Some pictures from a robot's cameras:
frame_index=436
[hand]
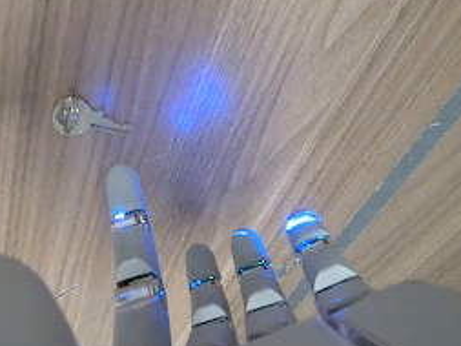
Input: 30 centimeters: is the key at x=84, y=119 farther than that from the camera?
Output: no
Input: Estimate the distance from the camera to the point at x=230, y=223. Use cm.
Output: 27.1 centimeters
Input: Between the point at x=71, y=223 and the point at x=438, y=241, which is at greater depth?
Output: the point at x=438, y=241
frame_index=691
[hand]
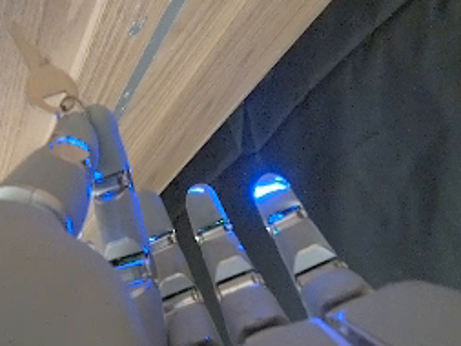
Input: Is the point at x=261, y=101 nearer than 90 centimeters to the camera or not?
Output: yes
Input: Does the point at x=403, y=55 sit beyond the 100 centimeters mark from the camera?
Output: no
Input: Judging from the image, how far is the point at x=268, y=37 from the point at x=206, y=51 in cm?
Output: 9.9 centimeters
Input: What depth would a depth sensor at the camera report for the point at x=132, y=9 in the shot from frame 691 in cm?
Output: 32.6 centimeters
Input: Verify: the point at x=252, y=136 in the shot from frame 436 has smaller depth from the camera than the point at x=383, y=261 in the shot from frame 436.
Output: yes
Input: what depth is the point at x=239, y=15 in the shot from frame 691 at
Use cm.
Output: 44.8 centimeters
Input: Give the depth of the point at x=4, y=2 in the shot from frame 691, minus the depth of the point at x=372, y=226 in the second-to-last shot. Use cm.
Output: -9.3 centimeters
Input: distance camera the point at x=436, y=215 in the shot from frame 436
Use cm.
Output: 34.8 centimeters
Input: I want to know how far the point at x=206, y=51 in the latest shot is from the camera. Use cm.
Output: 46.3 centimeters
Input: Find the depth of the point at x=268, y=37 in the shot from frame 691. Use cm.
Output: 53.3 centimeters
